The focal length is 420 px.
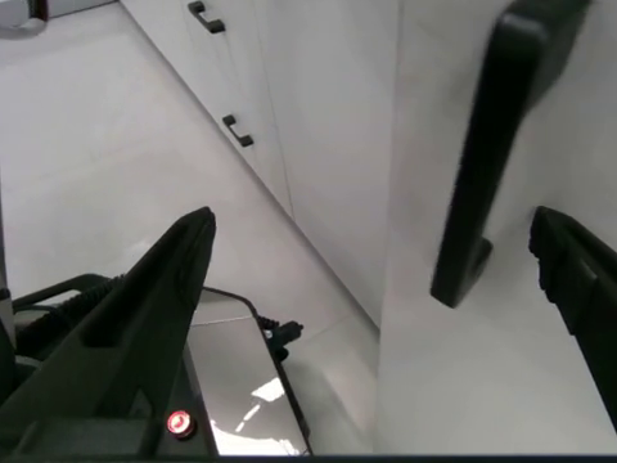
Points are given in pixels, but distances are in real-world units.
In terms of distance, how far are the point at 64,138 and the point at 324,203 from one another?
96.0 cm

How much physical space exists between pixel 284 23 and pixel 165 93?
2.914 feet

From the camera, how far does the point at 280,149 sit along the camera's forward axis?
2.434ft

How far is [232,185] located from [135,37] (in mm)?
853

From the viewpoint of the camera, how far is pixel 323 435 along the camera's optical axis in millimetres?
649

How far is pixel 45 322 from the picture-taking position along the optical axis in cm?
52.9

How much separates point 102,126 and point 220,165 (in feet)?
1.466

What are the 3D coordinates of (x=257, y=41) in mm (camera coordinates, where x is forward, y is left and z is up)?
(587, 71, 264)

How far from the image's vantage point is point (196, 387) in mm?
503

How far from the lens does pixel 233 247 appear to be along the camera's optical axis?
90.0cm

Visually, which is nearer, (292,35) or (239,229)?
(292,35)

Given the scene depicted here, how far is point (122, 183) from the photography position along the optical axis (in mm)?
1077

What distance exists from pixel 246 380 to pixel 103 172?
2.755 feet

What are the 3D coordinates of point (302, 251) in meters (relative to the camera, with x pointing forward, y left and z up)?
(0.865, 0.012, -0.043)

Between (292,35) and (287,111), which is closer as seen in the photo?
(292,35)

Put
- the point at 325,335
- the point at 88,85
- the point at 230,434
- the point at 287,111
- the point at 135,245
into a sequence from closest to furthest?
the point at 230,434, the point at 287,111, the point at 325,335, the point at 135,245, the point at 88,85

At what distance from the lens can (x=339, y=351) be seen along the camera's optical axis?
0.729 meters

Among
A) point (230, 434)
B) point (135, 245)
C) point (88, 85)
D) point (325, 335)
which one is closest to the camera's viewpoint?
point (230, 434)

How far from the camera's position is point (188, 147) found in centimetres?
109.5

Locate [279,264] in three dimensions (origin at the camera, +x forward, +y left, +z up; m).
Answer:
(0.860, 0.059, -0.069)

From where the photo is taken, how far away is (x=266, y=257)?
873 millimetres

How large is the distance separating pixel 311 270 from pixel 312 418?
27.8cm

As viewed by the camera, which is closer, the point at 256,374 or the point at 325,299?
the point at 256,374
